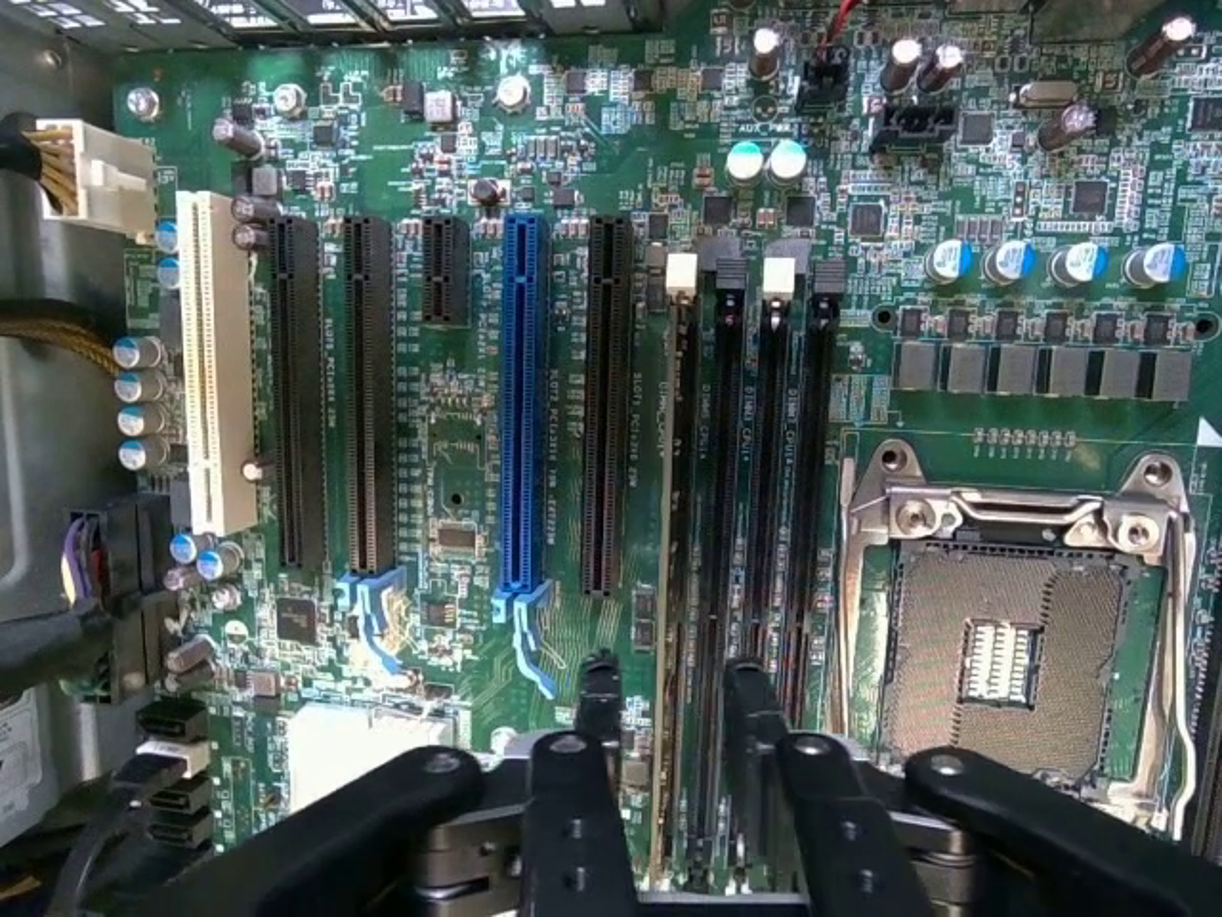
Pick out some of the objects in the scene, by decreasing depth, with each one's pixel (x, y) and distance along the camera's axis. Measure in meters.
1. cylindrical capacitor: [146, 453]; 0.201 m
2. cylindrical capacitor: [147, 419]; 0.201 m
3. cylindrical capacitor: [144, 384]; 0.199 m
4. black expansion slot: [294, 293]; 0.186 m
5. white PCI slot: [214, 285]; 0.184 m
6. cylindrical capacitor: [226, 132]; 0.180 m
7. black expansion slot: [367, 239]; 0.179 m
8. black RAM slot: [445, 239]; 0.176 m
9. black expansion slot: [611, 241]; 0.173 m
10. cylindrical capacitor: [745, 159]; 0.163 m
11. cylindrical capacitor: [948, 262]; 0.159 m
12. black expansion slot: [823, 312]; 0.159 m
13. cylindrical capacitor: [1009, 262]; 0.157 m
14. cylindrical capacitor: [764, 42]; 0.156 m
15. cylindrical capacitor: [1075, 264]; 0.155 m
16. cylindrical capacitor: [1158, 264]; 0.152 m
17. cylindrical capacitor: [904, 56]; 0.152 m
18. cylindrical capacitor: [946, 63]; 0.150 m
19. cylindrical capacitor: [1150, 56]; 0.149 m
20. cylindrical capacitor: [1072, 123]; 0.149 m

